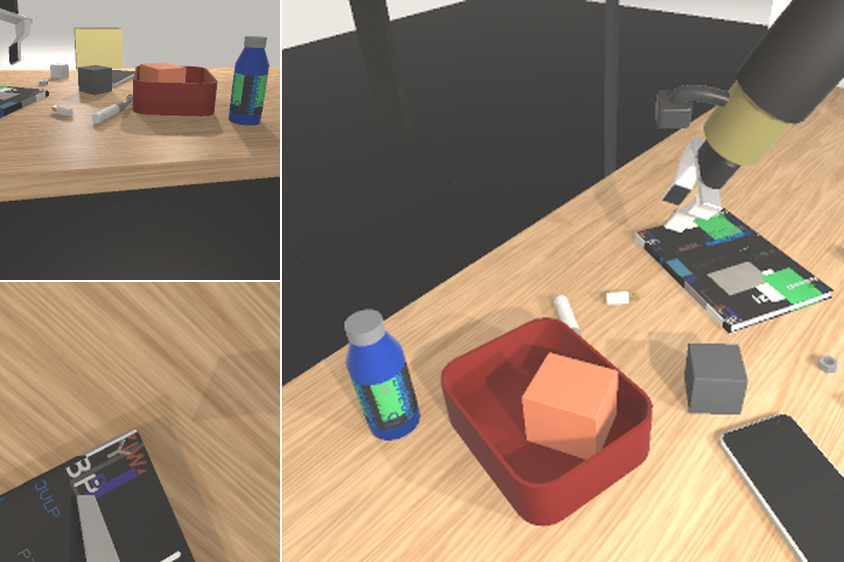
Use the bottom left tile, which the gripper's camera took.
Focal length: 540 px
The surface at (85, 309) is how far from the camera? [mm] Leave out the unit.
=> 225
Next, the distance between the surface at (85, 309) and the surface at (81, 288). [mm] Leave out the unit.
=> 8
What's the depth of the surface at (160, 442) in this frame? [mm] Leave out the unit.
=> 235
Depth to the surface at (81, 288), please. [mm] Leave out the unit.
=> 225
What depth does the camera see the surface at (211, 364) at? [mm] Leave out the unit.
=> 250
